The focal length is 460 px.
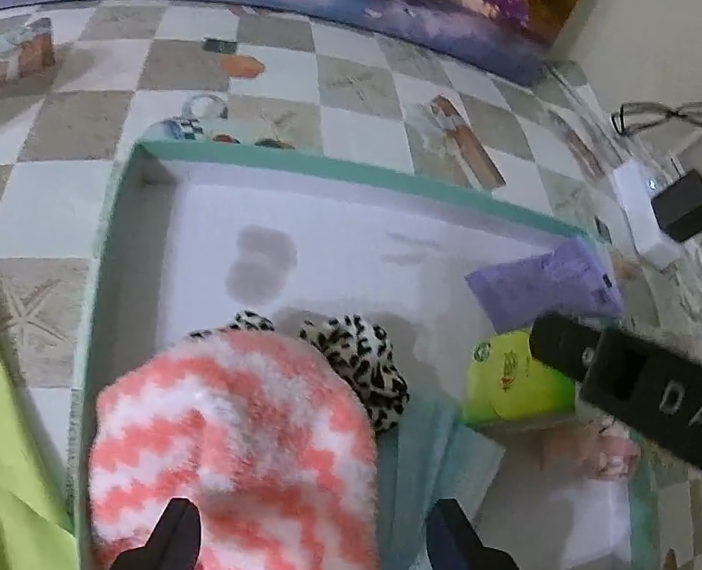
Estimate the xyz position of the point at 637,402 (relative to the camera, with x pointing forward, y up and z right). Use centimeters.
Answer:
(8.4, -2.2, 6.3)

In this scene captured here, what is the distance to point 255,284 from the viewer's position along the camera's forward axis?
0.22 meters

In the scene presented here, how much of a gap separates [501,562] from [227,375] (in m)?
0.08

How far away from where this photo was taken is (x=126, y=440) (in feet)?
0.40

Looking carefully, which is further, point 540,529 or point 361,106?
point 361,106

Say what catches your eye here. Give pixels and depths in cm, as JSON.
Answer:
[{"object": "teal-rimmed tray", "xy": [311, 164], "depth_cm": 23.7}, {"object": "pink-and-white fuzzy sock", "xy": [236, 475], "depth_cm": 11.7}, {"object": "checked tablecloth", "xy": [236, 86], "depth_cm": 28.7}]

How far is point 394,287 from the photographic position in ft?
0.80

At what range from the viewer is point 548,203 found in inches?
13.52

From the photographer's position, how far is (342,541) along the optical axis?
0.388 feet

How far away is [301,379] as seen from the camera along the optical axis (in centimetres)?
12.8

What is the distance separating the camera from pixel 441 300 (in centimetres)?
25.1

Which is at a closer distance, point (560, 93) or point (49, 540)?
point (49, 540)

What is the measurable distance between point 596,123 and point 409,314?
428 mm

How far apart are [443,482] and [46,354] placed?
18.4cm

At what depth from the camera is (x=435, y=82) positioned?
37.1cm

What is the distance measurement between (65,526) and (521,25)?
0.53 meters

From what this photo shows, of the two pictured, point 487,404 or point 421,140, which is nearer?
point 487,404

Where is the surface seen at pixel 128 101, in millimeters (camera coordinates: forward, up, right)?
(254, 125, -135)
